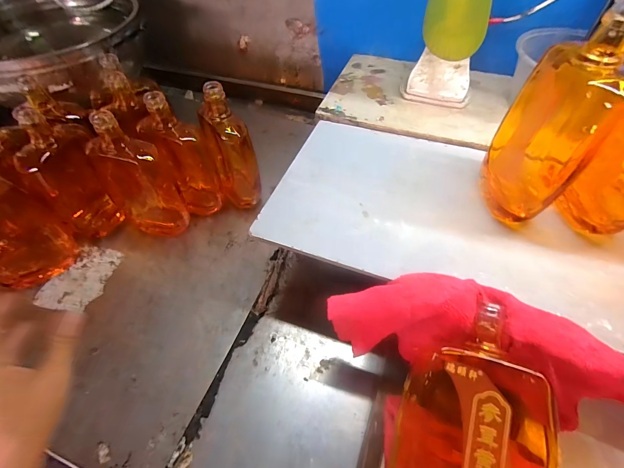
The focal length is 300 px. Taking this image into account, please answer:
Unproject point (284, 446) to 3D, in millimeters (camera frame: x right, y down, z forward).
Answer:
(-28, 220, 312)

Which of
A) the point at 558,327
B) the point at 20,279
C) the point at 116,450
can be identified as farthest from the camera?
the point at 20,279

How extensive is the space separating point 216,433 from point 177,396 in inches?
2.50

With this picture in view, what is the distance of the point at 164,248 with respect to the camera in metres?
0.474

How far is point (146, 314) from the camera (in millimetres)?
404

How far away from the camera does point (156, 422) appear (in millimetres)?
329

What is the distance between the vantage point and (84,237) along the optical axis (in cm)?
46.4

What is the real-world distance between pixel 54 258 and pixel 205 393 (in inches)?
11.82

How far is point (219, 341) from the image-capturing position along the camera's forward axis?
38.6 cm

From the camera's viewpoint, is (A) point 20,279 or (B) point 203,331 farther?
(A) point 20,279

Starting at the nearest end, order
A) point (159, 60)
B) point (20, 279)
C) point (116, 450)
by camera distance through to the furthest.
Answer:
1. point (116, 450)
2. point (20, 279)
3. point (159, 60)

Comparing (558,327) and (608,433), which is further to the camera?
(608,433)

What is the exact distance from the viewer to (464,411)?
227 mm

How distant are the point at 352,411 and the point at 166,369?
0.227 meters

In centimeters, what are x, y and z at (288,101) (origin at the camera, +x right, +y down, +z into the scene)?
(-5.6, -31.3, 71.3)

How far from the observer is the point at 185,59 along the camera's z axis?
69.7cm

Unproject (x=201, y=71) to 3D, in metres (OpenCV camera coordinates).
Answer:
(-0.266, -0.394, 0.731)

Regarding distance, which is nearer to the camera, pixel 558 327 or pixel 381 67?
pixel 558 327

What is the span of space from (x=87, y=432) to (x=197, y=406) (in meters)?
0.114

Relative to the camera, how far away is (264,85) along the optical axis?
0.703m

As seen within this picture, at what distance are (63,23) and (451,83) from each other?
0.772 m

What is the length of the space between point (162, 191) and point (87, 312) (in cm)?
19.2

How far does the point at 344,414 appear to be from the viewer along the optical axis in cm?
33.4
